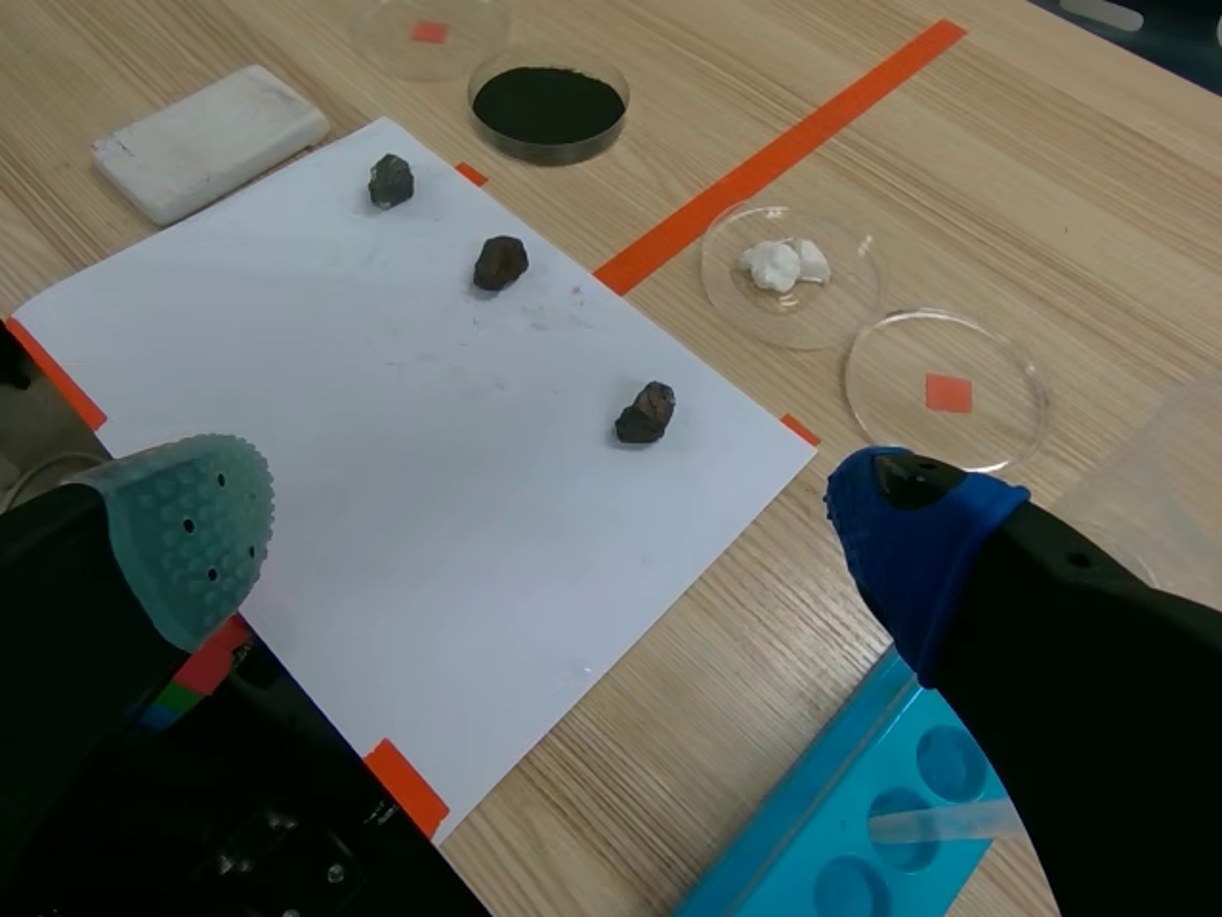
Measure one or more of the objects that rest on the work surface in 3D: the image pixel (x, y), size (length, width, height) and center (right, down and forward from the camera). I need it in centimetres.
white paper sheet: [493, 472]; [29.5, 20.6, 1.5]; [-9.1, -3.4, 32.0] cm

